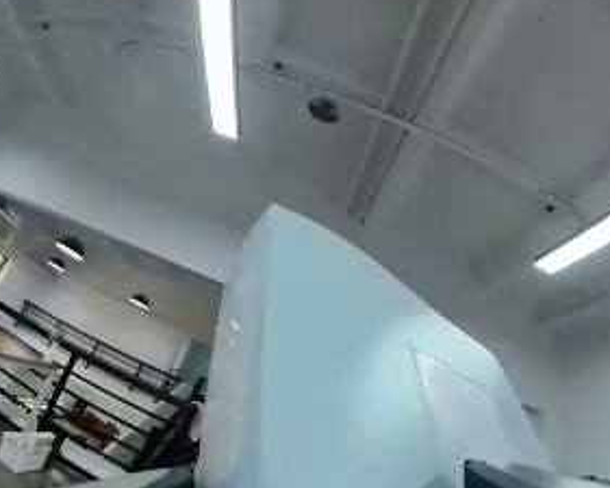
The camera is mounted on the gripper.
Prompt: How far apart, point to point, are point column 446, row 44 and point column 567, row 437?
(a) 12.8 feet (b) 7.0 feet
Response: a

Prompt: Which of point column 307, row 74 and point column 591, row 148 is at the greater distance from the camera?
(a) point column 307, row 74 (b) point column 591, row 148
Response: a

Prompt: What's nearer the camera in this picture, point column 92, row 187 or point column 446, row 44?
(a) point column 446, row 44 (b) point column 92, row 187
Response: a

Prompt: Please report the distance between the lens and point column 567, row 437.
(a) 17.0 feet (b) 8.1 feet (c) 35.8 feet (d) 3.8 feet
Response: b

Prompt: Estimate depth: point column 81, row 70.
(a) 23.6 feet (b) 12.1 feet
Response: b

